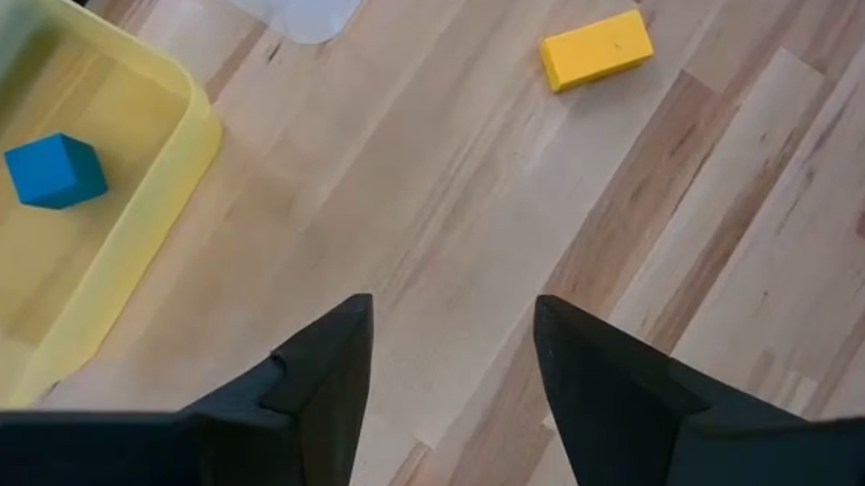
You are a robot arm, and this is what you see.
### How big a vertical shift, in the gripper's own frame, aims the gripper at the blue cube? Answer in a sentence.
Offset is 0.2 in up.

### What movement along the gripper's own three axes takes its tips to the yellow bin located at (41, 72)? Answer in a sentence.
Go 8.9 in left, 1.9 in up and 7.6 in forward.

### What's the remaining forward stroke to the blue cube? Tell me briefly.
5.8 in or so.

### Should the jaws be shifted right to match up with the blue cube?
nope

